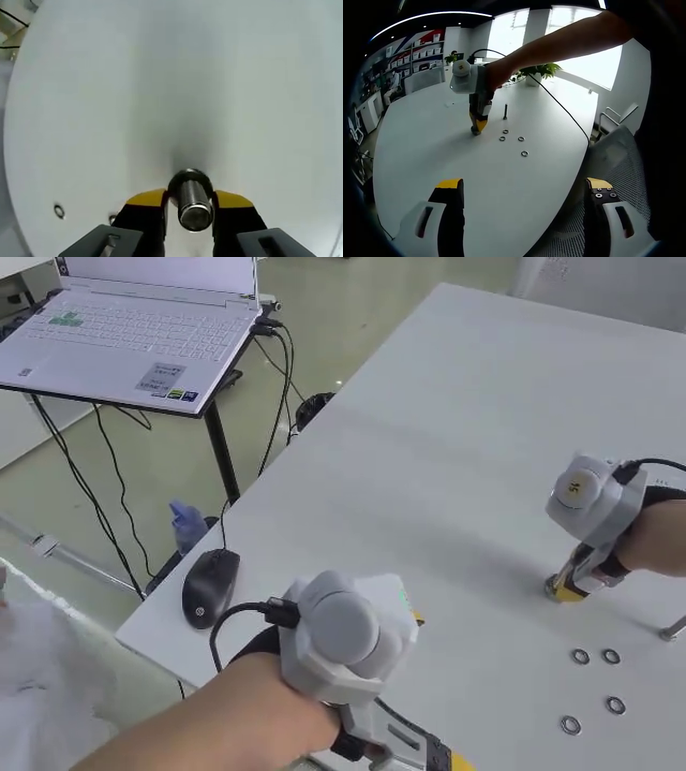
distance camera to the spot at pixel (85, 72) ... 154mm.
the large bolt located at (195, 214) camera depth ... 73mm.
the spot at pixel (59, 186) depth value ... 147mm.
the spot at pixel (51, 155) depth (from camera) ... 150mm.
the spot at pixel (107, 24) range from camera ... 158mm.
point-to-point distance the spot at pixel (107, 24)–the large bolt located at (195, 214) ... 211mm.
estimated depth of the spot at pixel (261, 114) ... 138mm.
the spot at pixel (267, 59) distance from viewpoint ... 142mm.
